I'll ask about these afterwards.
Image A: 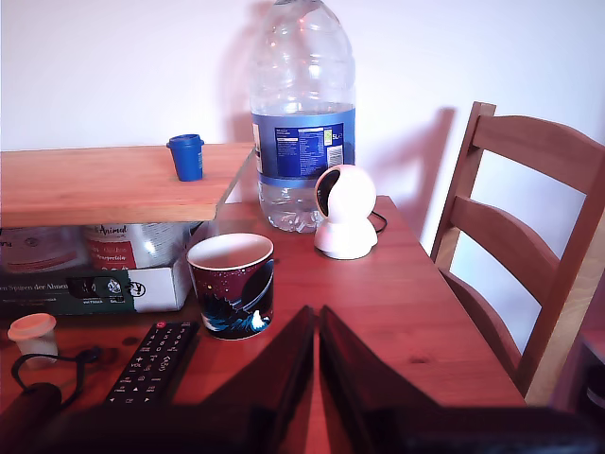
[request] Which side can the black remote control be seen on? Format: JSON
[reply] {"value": "left"}
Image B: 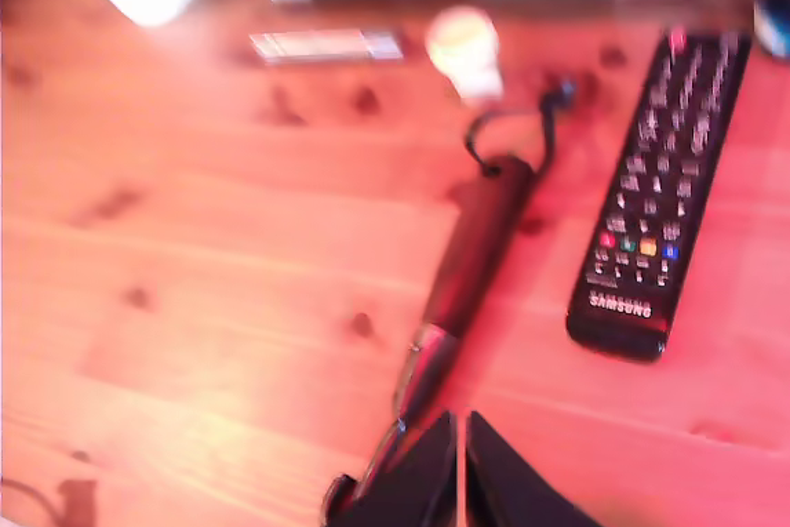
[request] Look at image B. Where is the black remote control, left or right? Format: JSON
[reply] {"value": "right"}
